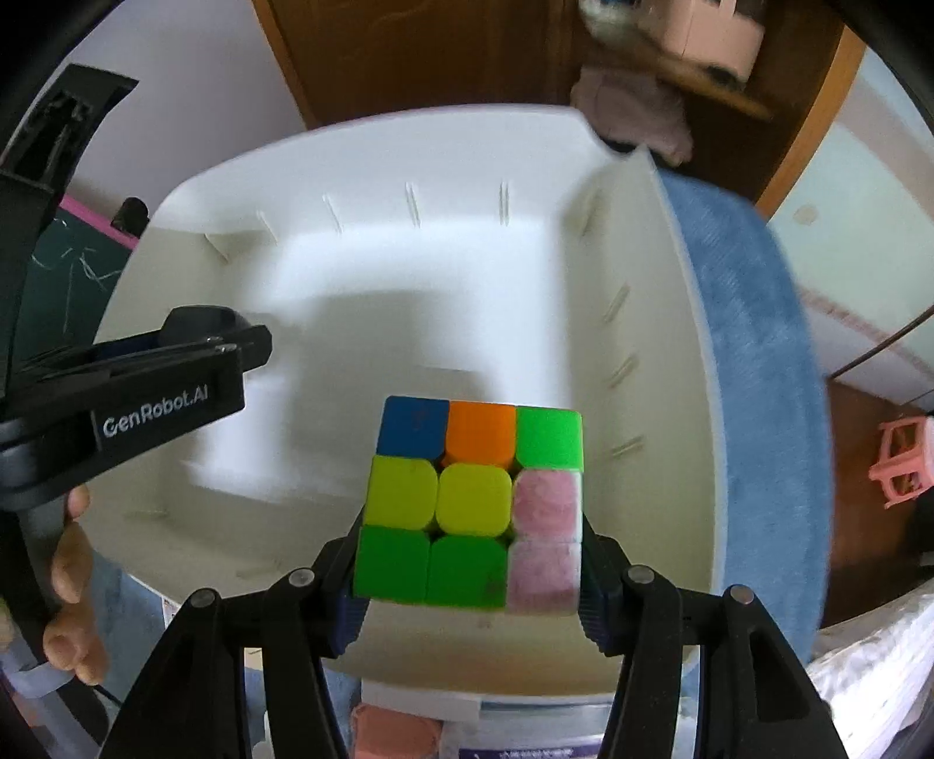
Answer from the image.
Q: In a per-half count of items, which half's total, right or left, does the blue fuzzy cloth at [759, 379] not add to?
A: left
Q: Taking x to grow rightward, would the offset dx = x_centre - x_object for the blue fuzzy cloth at [759, 379] be negative or positive?
A: negative
